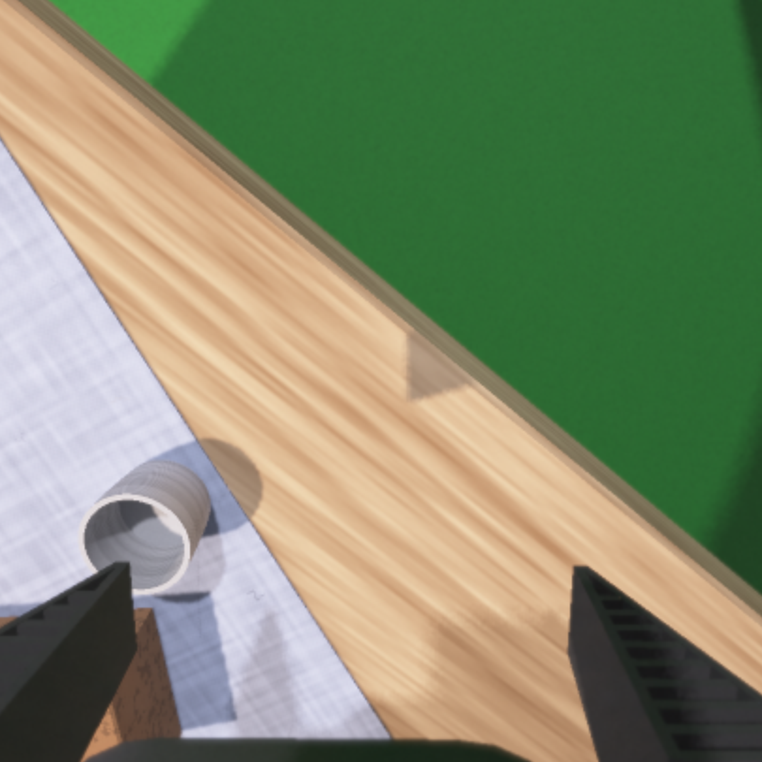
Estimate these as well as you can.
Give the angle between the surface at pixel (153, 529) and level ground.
Approx. 0 deg
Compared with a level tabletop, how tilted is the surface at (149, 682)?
Approx. 90 deg
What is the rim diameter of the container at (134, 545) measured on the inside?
Approx. 27 mm
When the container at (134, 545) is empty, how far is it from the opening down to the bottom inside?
Approx. 21 mm
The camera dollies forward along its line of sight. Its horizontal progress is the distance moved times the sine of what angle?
Approx. 19 deg
